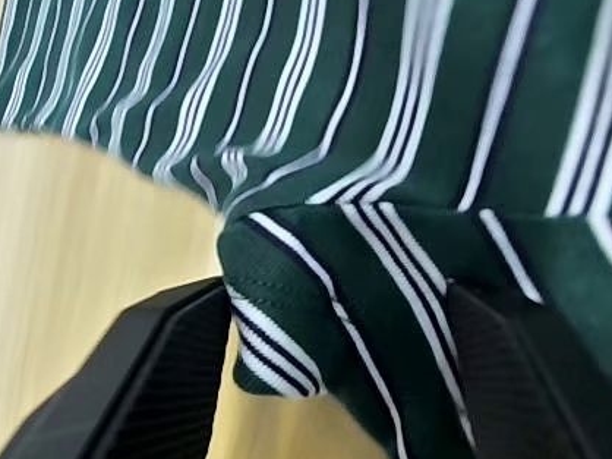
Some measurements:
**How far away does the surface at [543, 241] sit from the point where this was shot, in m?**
0.079 metres.

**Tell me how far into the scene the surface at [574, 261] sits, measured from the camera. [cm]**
7.6 centimetres.

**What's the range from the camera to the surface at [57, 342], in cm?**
18.9 centimetres.

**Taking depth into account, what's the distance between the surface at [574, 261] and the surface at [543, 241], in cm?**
0.6 centimetres.

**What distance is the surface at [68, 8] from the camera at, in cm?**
22.1 centimetres.

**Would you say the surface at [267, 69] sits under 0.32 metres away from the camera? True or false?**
True.

